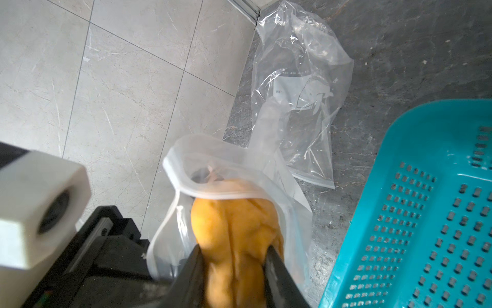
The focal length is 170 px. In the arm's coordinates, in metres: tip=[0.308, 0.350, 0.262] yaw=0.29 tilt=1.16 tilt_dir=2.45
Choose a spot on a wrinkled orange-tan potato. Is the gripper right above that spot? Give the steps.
Wrinkled orange-tan potato: at (234, 221)
Where the gripper would land: (348, 245)
Error right in the picture: about 0.016 m (measured in the arm's xy plane; from this camera angle, the point appears left of the landing spot)
Error up in the picture: about 0.013 m
Picture right, in the arm's axes = (cos(yaw), sin(yaw)) = (cos(0.29), sin(0.29)) = (0.958, 0.286)
Picture up, in the arm's axes = (-sin(yaw), cos(yaw)) = (-0.286, 0.958)
Move = error right * picture right + error up * picture up = 0.016 * (0.958, 0.286) + 0.013 * (-0.286, 0.958) = (0.012, 0.017) m
Goal = tip + move = (0.308, 0.350) + (0.012, 0.017) = (0.320, 0.367) m
Distance to move = sqrt(0.012^2 + 0.017^2) = 0.021 m
Lined up (within 0.02 m)? 0.021 >= 0.02, so no
